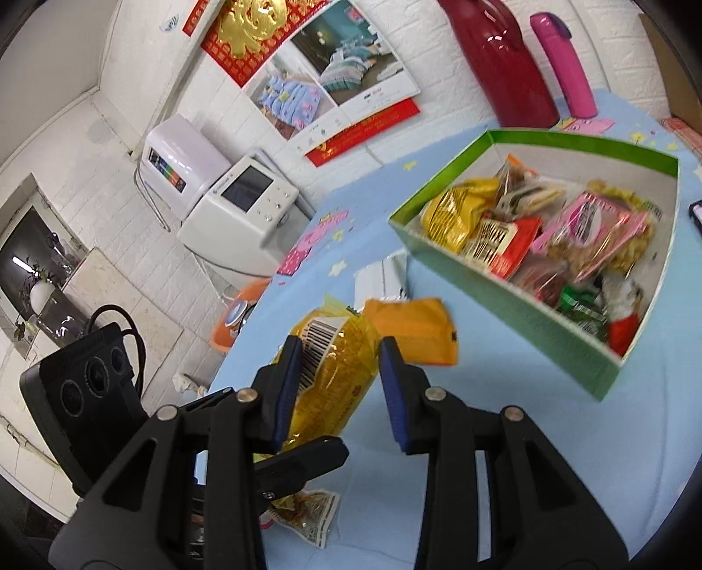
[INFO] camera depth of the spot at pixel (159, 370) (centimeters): 85.4
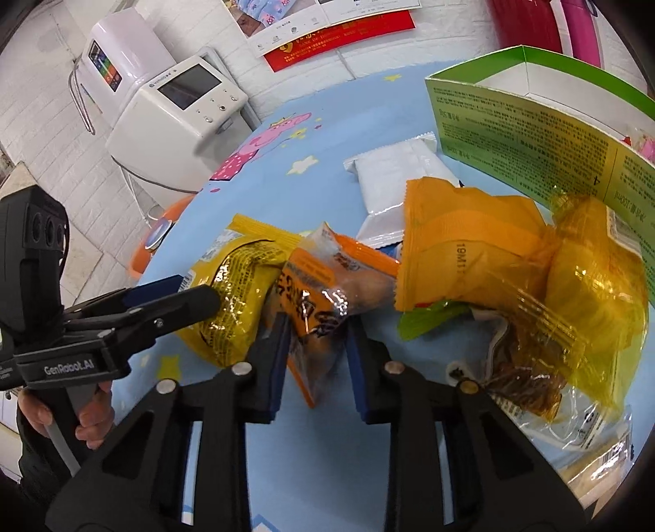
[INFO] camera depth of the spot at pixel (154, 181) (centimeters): 65.8
